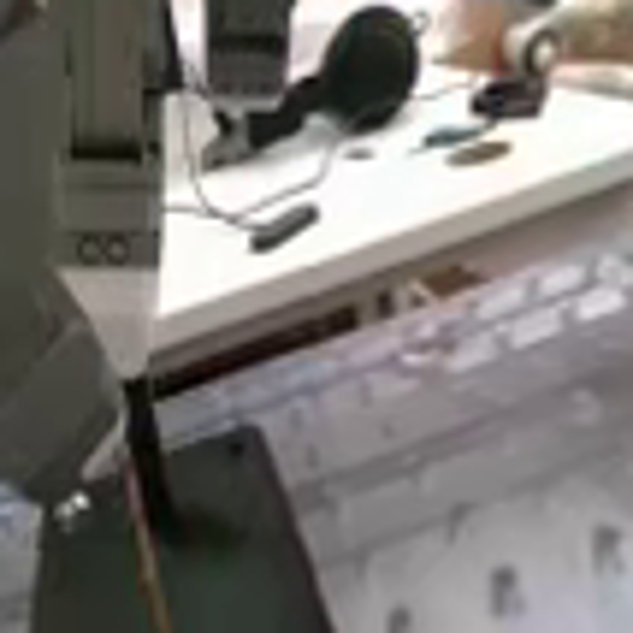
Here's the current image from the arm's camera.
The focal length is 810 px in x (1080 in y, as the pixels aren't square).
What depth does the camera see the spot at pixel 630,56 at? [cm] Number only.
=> 280.8
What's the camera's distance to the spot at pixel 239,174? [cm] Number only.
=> 86.9
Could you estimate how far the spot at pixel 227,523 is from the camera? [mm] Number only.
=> 213
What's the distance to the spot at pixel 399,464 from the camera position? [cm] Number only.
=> 23.8
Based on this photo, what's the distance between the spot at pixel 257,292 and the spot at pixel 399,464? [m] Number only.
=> 0.367
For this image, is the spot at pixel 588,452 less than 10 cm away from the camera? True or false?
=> false
